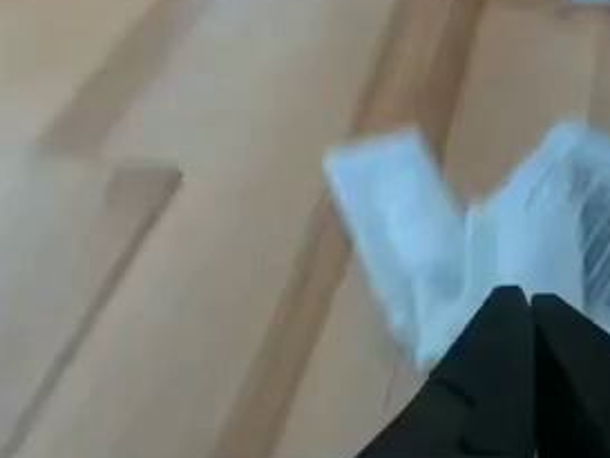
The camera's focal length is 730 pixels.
[request] distance camera the point at 340,204
Give it in centimeters. No need to be exact. Write numbers in words.
[reply] fifteen centimetres
[request] ok so the point at 305,146 and the point at 550,231, which one is further away from the camera in this shot
[reply] the point at 305,146
[request] In this image, is the point at 86,251 over 7 centimetres away from the camera?
[reply] yes
[request] So how far away from us is the point at 278,291 in this picture, in centimeters? No need to be exact. Write numbers in words.
[reply] fourteen centimetres
